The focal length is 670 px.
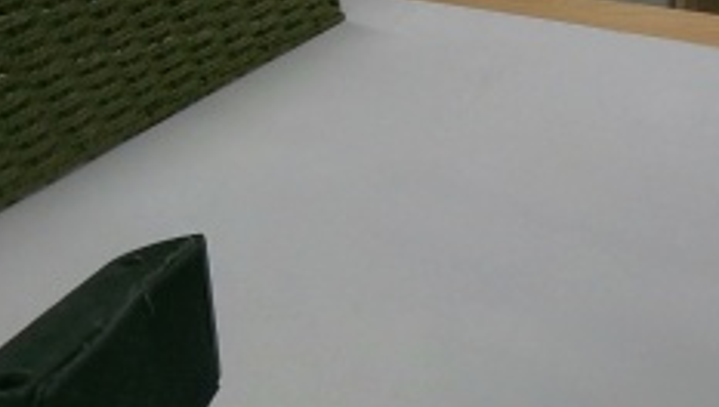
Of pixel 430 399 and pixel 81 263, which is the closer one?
pixel 430 399

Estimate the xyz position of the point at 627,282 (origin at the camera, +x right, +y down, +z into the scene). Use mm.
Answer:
(115, 34, 275)

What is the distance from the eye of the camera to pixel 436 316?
0.286 meters

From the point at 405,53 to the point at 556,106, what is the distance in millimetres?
146

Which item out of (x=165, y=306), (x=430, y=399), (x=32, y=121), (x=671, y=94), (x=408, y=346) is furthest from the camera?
(x=32, y=121)

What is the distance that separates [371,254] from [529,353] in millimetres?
99

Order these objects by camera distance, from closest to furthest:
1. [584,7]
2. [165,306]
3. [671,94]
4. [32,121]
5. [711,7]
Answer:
[165,306]
[671,94]
[32,121]
[584,7]
[711,7]

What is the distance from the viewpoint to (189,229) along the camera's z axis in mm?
382

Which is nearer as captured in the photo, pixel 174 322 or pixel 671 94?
pixel 174 322

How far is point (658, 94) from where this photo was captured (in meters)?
0.388

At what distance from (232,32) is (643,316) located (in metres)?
0.368

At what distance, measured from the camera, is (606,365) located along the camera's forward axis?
0.802ft

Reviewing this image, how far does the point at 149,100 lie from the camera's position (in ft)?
1.591

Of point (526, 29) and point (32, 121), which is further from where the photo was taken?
point (526, 29)

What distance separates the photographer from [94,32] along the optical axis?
447 mm

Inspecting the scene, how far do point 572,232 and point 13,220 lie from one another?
32.8 centimetres

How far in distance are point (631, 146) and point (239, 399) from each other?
0.237m

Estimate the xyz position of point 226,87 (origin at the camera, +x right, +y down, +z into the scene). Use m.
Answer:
(-0.096, -0.086, 0.519)

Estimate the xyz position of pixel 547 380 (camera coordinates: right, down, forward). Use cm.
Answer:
(7.1, 6.7, 24.5)

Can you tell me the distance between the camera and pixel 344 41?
546 mm

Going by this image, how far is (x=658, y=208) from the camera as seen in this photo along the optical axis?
1.008ft

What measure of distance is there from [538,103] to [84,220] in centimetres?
27.8

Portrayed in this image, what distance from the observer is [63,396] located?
0.218ft
